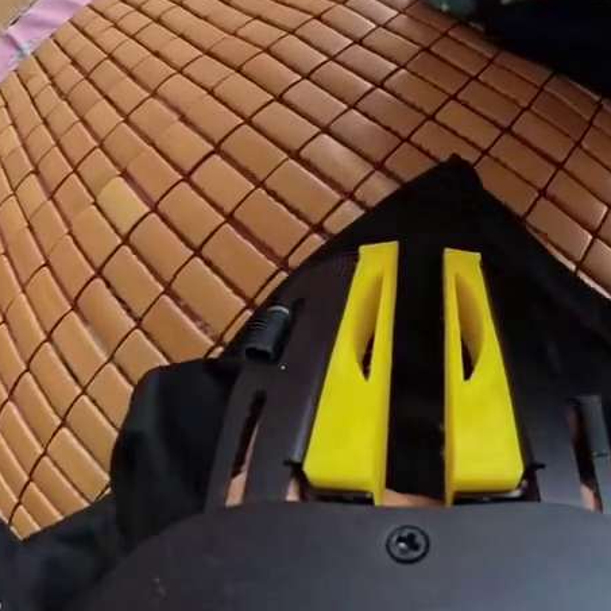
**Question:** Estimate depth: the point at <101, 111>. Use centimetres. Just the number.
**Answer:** 33.1

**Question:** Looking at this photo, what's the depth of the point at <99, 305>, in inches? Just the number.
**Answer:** 11.0

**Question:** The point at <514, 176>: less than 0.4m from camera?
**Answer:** yes

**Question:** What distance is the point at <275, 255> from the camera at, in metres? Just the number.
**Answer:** 0.262

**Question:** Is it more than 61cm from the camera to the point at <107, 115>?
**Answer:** no

